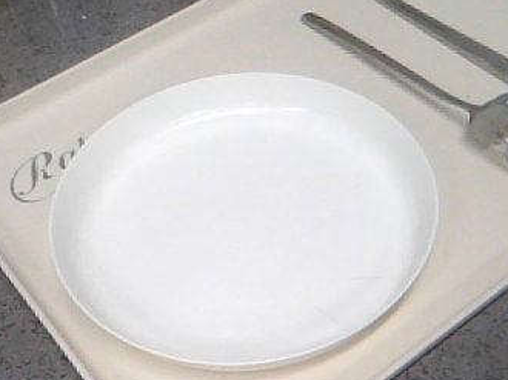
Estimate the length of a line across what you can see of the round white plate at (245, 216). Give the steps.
Real span ≈ 18.3 cm
Opposite edges: (51, 220), (436, 220)
Apparent span = 436 - 51 = 385 px
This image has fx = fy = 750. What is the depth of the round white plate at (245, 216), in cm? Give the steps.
Depth = focal length * real span / apparent span = 750 * 18.3 / 385 = 35.6 cm
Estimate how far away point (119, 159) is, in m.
0.401
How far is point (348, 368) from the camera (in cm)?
32.5
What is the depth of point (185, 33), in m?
0.476
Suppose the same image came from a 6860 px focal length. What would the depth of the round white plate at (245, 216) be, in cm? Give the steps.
Depth = focal length * real span / apparent span = 6860 * 18.3 / 385 = 326.1 cm
